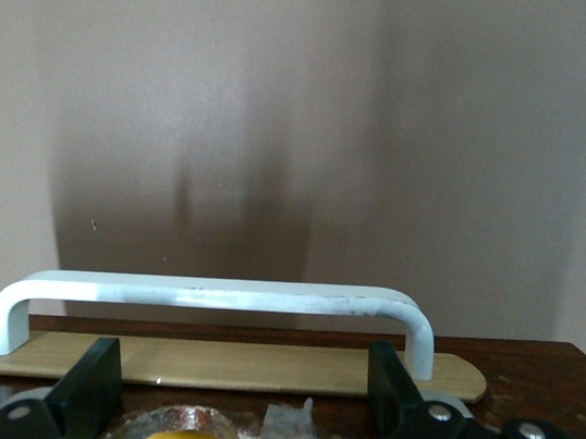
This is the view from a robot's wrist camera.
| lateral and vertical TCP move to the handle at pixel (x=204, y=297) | left by 0.6 inches, then up by 0.9 inches |
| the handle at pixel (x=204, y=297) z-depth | 6.4 inches |
